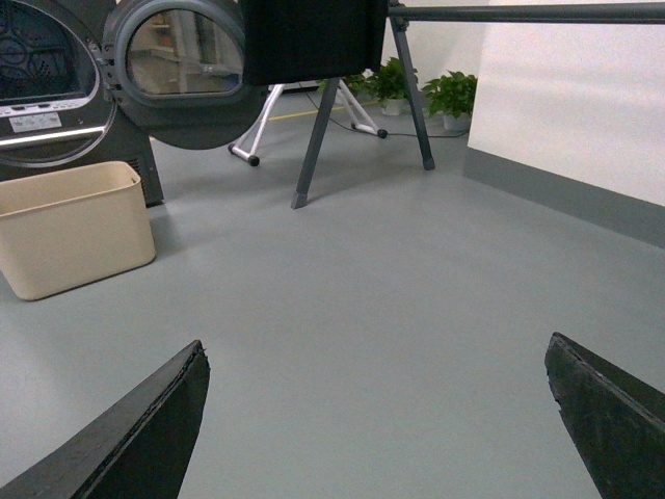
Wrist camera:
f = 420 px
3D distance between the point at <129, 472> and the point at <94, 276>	45.4 inches
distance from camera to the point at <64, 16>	42.5 inches
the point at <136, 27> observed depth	44.8 inches
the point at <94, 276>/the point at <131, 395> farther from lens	the point at <94, 276>
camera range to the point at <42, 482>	2.4 inches
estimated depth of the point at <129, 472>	2.7 inches
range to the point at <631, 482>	3.0 inches
